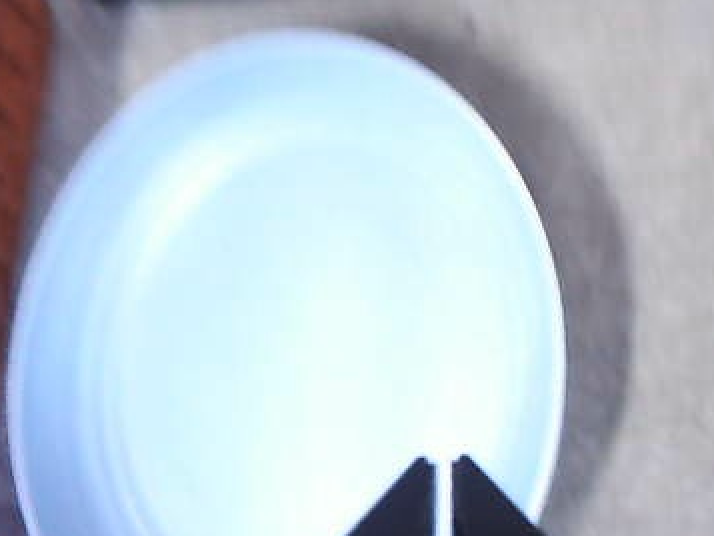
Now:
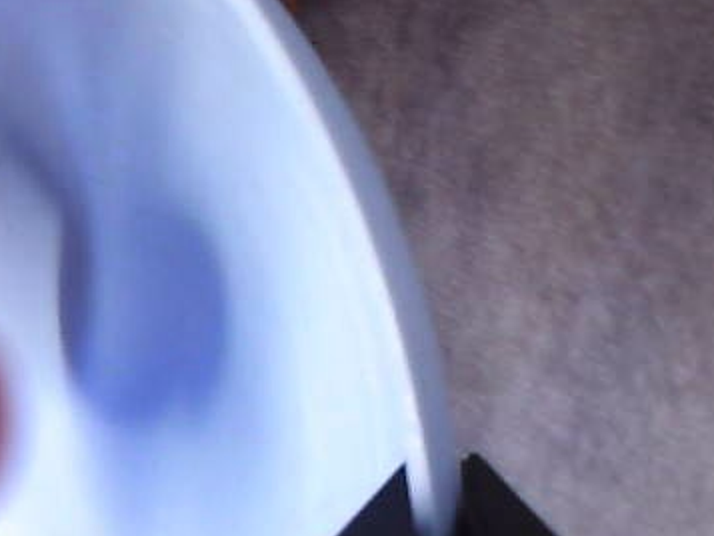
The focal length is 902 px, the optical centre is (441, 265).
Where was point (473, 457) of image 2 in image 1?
on the gripper
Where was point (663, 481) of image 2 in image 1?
out of view
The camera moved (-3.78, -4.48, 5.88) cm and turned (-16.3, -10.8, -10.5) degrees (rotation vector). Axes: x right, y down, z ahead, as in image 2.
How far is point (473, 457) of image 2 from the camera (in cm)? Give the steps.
Match in image 1: it moves with the camera, so can't triangulate
Depth: about 12.7 cm
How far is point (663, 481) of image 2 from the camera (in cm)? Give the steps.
Match in image 1: out of view, so can't triangulate
Depth: about 22.0 cm
